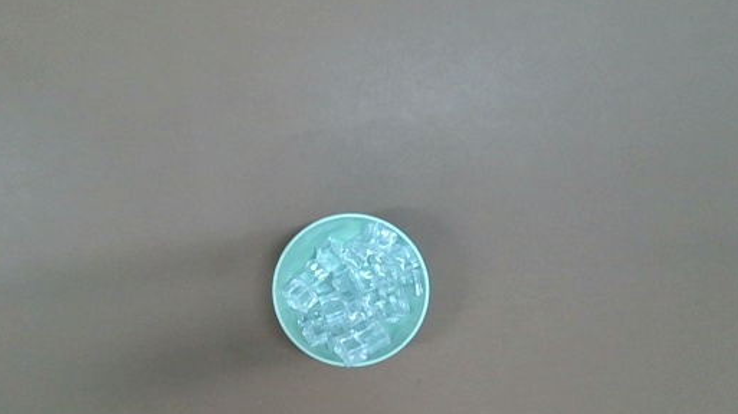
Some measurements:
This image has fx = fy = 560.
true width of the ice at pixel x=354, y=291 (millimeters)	93
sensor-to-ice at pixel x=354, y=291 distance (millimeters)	484
